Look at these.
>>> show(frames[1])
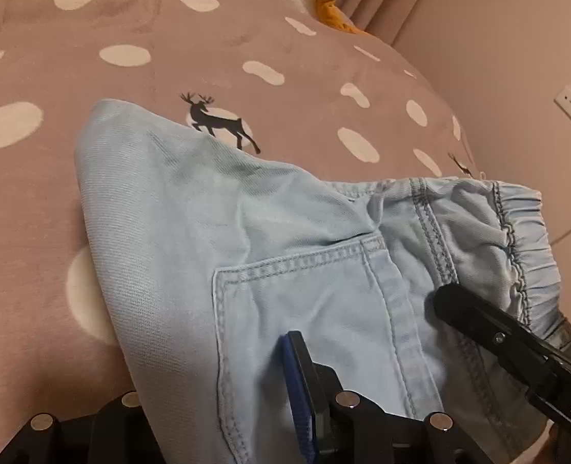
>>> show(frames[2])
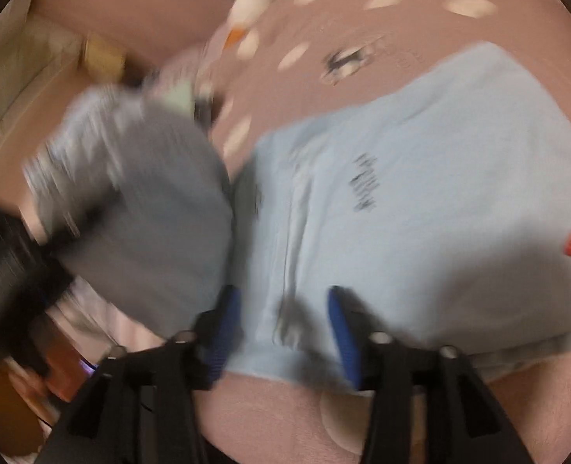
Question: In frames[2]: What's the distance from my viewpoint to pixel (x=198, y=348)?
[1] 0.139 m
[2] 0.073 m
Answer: [2] 0.073 m

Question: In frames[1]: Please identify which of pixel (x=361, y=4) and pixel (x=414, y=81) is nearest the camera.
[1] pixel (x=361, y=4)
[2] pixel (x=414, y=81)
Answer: [2] pixel (x=414, y=81)

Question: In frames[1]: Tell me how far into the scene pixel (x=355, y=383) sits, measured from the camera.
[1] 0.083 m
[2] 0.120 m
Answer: [2] 0.120 m

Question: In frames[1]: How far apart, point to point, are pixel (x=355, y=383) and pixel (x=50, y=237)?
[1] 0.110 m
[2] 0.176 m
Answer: [2] 0.176 m

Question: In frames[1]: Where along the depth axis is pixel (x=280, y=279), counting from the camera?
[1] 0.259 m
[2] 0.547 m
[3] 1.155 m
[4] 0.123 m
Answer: [4] 0.123 m

